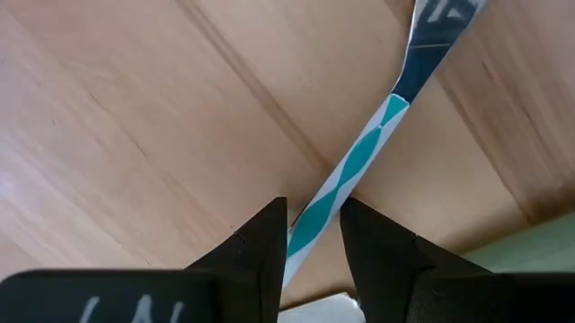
Operator: For alignment with the teal-handled knife @ (x=359, y=161), is a left correction of the hand required? (Y/N)
Robot: N
Operator: Seen from my wrist camera, is the teal-handled knife @ (x=359, y=161) above or below my line, and how far? Use a full sentence.
Robot: Looking through the wrist camera, the vertical separation between the gripper's forward line and the teal-handled knife @ (x=359, y=161) is 2.6 cm up.
